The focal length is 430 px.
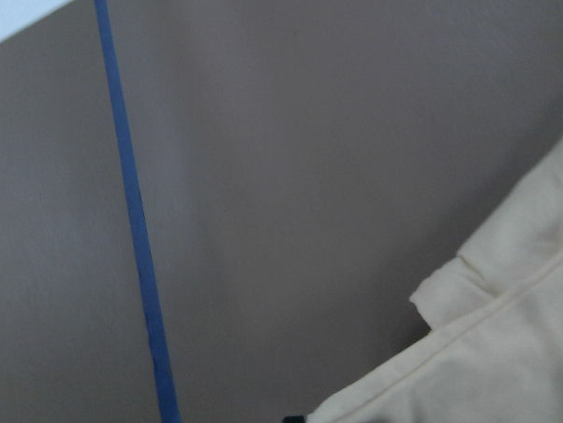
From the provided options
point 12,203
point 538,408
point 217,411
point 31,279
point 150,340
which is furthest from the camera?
point 12,203

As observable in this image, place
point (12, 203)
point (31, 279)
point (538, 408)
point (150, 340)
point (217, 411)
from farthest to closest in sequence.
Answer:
point (12, 203), point (31, 279), point (150, 340), point (217, 411), point (538, 408)

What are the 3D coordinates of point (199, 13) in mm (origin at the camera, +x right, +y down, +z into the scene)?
(-54, -129, 281)

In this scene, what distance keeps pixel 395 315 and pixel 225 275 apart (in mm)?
87

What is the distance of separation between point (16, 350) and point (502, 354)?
0.848 ft

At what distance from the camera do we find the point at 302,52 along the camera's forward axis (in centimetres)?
24.9

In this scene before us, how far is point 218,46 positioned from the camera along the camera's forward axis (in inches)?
10.58

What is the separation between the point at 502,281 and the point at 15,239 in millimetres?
280

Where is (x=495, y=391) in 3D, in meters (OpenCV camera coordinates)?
(0.085, 0.072, 0.175)

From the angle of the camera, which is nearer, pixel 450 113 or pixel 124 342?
pixel 450 113

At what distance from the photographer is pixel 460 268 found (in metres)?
0.190

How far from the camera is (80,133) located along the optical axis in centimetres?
28.4

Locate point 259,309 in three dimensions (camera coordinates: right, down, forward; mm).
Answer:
(-11, 48, 216)

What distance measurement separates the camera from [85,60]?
0.301 meters

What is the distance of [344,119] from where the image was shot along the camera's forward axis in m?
0.229

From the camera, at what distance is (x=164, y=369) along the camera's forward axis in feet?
0.730

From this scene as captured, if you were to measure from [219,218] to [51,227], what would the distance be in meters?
0.116

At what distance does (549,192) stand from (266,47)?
168mm

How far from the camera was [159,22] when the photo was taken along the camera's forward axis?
0.289 meters

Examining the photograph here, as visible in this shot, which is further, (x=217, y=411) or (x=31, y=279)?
(x=31, y=279)

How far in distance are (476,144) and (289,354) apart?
0.132m

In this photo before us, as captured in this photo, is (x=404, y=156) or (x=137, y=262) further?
(x=137, y=262)

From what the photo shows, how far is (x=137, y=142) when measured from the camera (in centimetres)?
26.8
